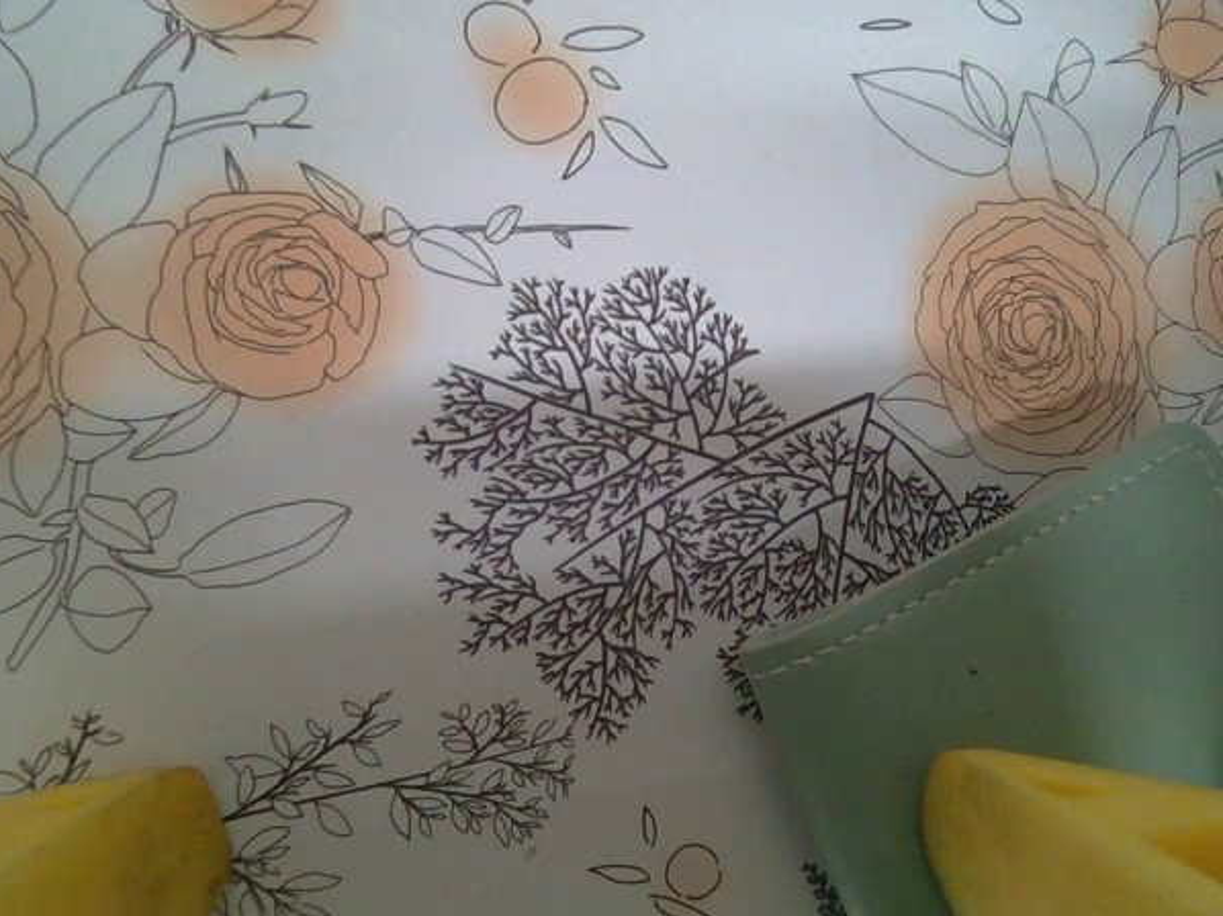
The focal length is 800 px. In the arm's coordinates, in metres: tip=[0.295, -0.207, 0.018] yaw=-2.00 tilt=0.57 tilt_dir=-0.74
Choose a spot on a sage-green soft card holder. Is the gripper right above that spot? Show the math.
Sage-green soft card holder: pixel (1062, 634)
Going straight down, the gripper lands at: (580, 769)
Gap right in the image ≈ 0.059 m
Gap up in the image ≈ 0.016 m
Image right, in the arm's axes = (cos(yaw), sin(yaw)) = (cos(-2.00), sin(-2.00)) = (-0.416, -0.909)
Image up, in the arm's axes = (-sin(yaw), cos(yaw)) = (0.909, -0.416)
Move = gap right · image right + gap up · image up = 0.059 · (-0.416, -0.909) + 0.016 · (0.909, -0.416) = (-0.010, -0.060) m
Target = tip + move = (0.295, -0.207) + (-0.010, -0.060) = (0.285, -0.267) m
Length of the move = √((-0.010)² + (-0.060)²) = 0.061 m
Lined up (within 0.02 m)? 0.061 ≥ 0.02, so no
